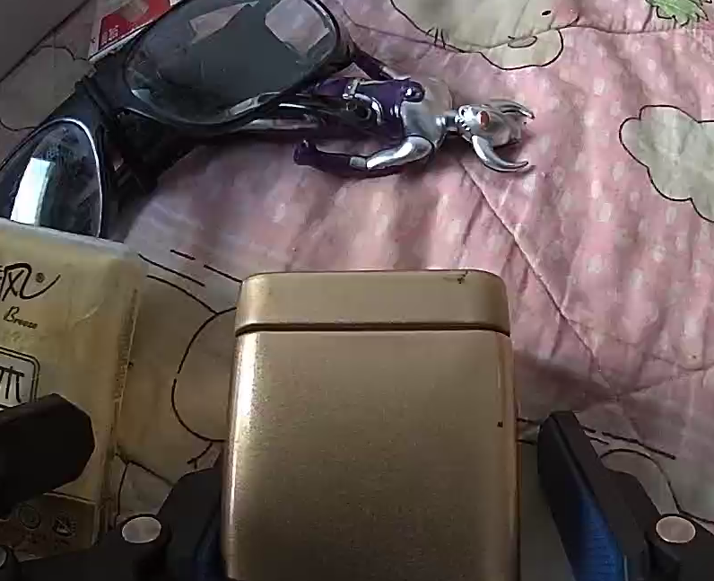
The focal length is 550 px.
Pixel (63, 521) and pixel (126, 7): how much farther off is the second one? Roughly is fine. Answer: 3 in
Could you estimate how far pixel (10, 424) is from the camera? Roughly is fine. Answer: 3 in
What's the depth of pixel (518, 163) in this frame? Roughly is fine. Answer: 6 in
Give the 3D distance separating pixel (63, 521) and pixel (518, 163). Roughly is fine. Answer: 6 in
